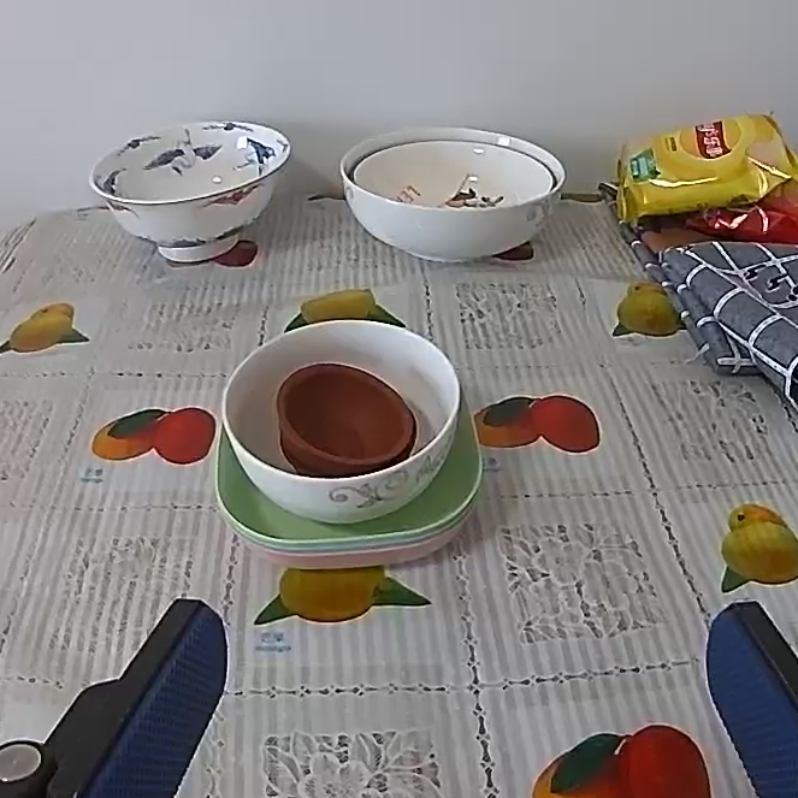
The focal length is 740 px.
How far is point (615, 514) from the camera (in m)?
0.43
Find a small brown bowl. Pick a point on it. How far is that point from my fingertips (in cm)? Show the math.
Where the fingertips would meet: pixel (465, 609), depth ≈ 13.1 cm
Small brown bowl: pixel (346, 414), depth ≈ 38.9 cm
Ahead = object depth - fingertip depth = 38.9 - 13.1 = 25.8 cm
Right of the fingertips ≈ -6.4 cm
Down from the fingertips ≈ -3.6 cm
Distance = √(ahead² + right² + down²) = √(25.8² + (-6.4)² + (-3.6)²) = 26.8 cm
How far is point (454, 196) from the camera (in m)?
0.70
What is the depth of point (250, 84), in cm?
65.9
